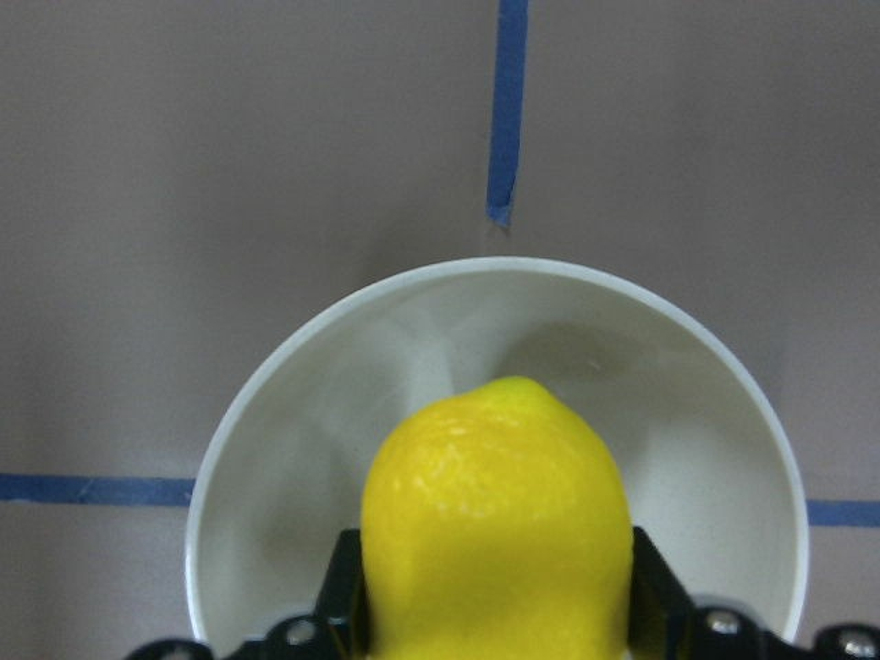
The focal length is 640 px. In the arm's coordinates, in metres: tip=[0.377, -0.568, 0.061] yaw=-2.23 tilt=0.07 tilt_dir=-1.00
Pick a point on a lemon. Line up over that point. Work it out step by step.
Lemon: pixel (497, 528)
Spot straight below the gripper: (491, 564)
Error right in the image ~ 0.000 m
Error up in the image ~ 0.015 m
Image right, in the arm's axes = (cos(yaw), sin(yaw)) = (cos(-2.23), sin(-2.23)) = (-0.612, -0.790)
Image up, in the arm's axes = (-sin(yaw), cos(yaw)) = (0.790, -0.612)
Move = error right * image right + error up * image up = 0.000 * (-0.612, -0.790) + 0.015 * (0.790, -0.612) = (0.012, -0.009) m
New position = tip + move = (0.377, -0.568) + (0.012, -0.009) = (0.389, -0.577) m
Distance to move = sqrt(0.012**2 + (-0.009)**2) = 0.015 m
Lined up to begin with (within 0.02 m)? 0.015 < 0.02, so yes
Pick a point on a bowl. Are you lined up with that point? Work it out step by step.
Bowl: pixel (692, 432)
Spot straight below the gripper: (491, 564)
Error right in the image ~ 0.061 m
Error up in the image ~ 0.028 m
Image right, in the arm's axes = (cos(yaw), sin(yaw)) = (cos(-2.23), sin(-2.23)) = (-0.612, -0.790)
Image up, in the arm's axes = (-sin(yaw), cos(yaw)) = (0.790, -0.612)
Move = error right * image right + error up * image up = 0.061 * (-0.612, -0.790) + 0.028 * (0.790, -0.612) = (-0.015, -0.065) m
New position = tip + move = (0.377, -0.568) + (-0.015, -0.065) = (0.362, -0.633) m
Distance to move = sqrt((-0.015)**2 + (-0.065)**2) = 0.067 m
Lined up (within 0.02 m)? 0.067 >= 0.02, so no
